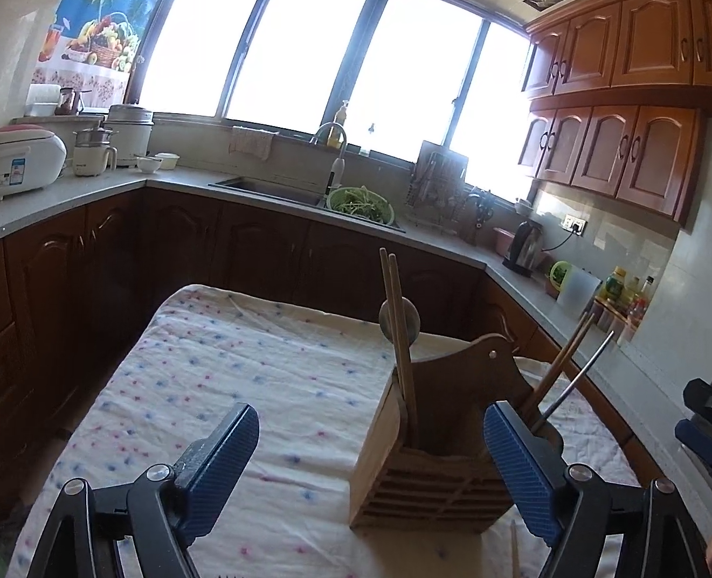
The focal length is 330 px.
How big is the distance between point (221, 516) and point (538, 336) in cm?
91.5

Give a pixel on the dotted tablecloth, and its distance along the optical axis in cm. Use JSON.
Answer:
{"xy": [233, 371], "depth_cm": 38.9}

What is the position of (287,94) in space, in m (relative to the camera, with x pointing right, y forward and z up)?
(-0.402, 1.671, 1.135)

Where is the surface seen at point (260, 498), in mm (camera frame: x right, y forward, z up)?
(-86, 242, -182)

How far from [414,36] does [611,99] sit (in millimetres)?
1196

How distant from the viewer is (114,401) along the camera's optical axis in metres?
0.273

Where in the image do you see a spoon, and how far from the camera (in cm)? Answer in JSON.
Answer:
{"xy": [412, 321], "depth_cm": 24.2}

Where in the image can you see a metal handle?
[578, 378]

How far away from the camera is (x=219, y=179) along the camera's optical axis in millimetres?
1356

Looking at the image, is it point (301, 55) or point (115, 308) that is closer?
point (115, 308)

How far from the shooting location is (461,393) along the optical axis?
0.827 feet

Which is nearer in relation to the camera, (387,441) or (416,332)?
(387,441)

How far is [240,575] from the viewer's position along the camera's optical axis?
168 millimetres

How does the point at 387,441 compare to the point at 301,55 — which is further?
the point at 301,55

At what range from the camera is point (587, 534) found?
0.135 ft

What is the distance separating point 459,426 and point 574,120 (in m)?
1.625

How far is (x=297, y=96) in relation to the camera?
1.680m

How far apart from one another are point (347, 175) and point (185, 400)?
151.9cm

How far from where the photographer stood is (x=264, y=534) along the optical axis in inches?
8.27

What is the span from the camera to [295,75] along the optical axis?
5.348ft

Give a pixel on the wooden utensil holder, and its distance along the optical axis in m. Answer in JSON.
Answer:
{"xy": [427, 489], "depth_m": 0.215}
